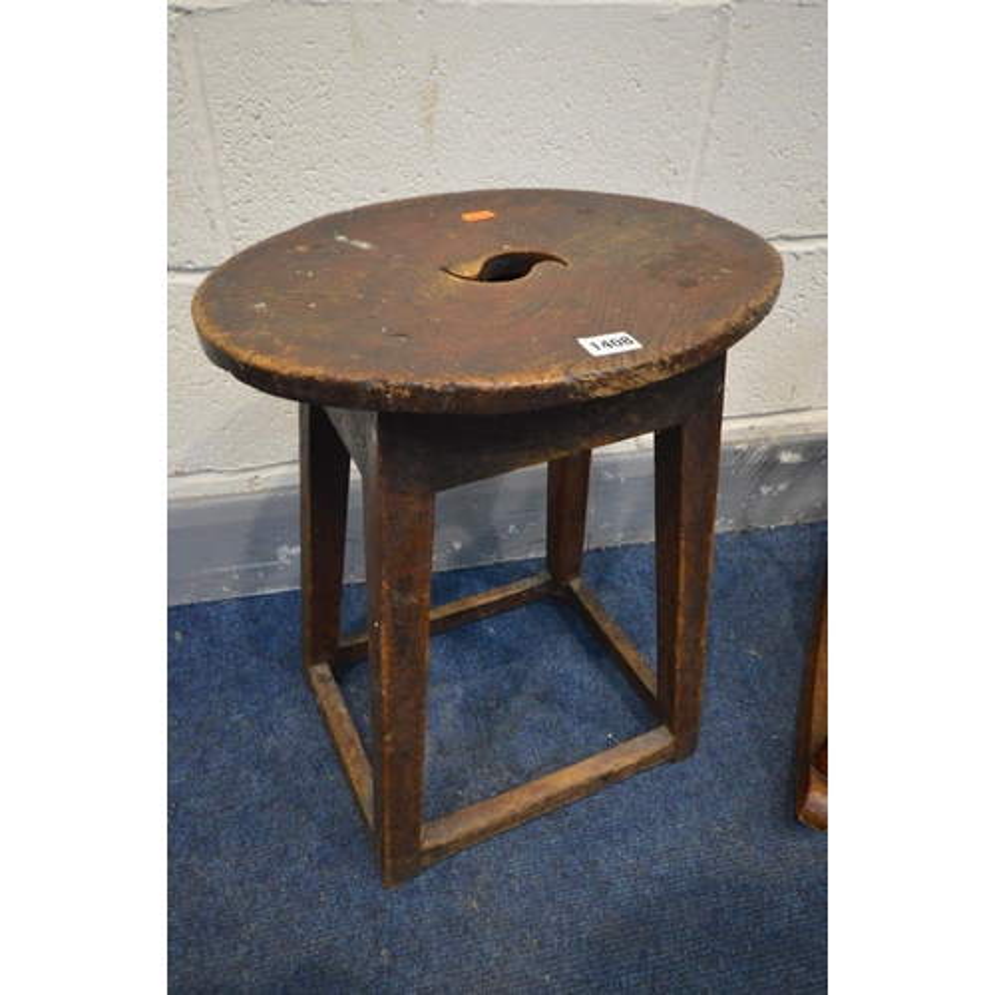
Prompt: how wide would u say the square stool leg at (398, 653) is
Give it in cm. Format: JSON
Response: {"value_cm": 4.2}

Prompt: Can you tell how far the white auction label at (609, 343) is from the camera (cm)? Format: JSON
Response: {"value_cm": 91.4}

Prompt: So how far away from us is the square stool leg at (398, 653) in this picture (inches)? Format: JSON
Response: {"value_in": 40.6}

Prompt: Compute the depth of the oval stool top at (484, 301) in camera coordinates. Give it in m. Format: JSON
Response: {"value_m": 0.978}

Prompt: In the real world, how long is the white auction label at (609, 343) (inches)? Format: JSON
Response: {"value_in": 1.5}

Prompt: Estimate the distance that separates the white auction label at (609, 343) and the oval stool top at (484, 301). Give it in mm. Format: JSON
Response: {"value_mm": 113}

